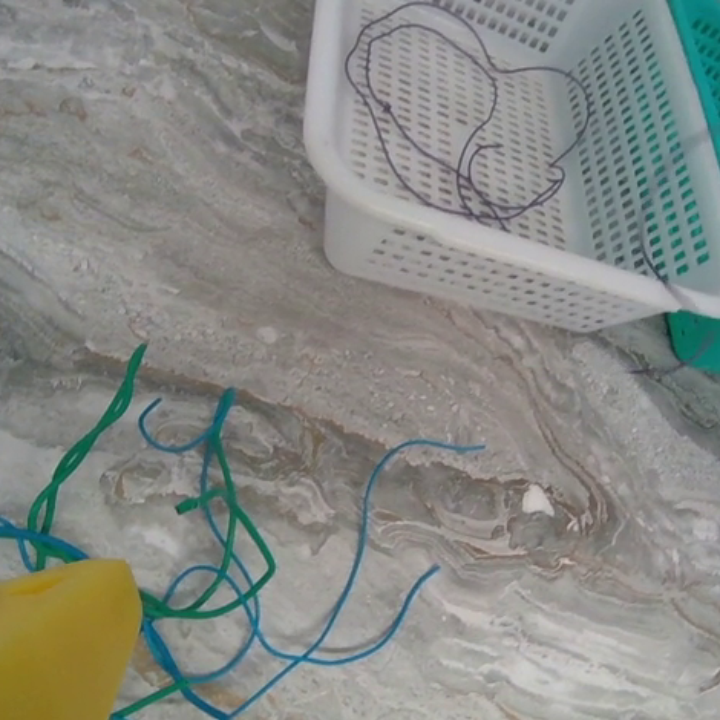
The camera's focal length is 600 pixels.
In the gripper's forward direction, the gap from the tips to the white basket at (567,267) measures 20.9 cm.
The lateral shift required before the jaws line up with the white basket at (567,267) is 6.3 cm right.
